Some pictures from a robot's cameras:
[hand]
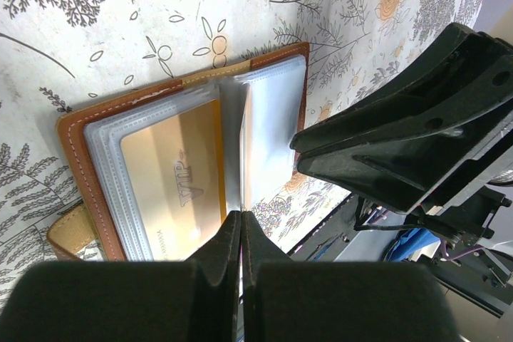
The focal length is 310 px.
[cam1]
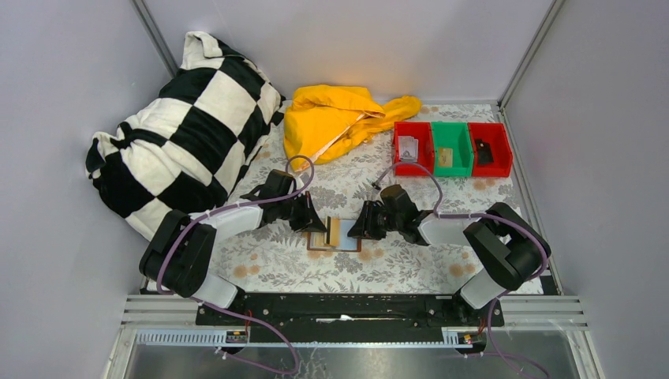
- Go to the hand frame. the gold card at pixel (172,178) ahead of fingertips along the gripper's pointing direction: 0.012 metres
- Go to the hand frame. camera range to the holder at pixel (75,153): 0.117 metres
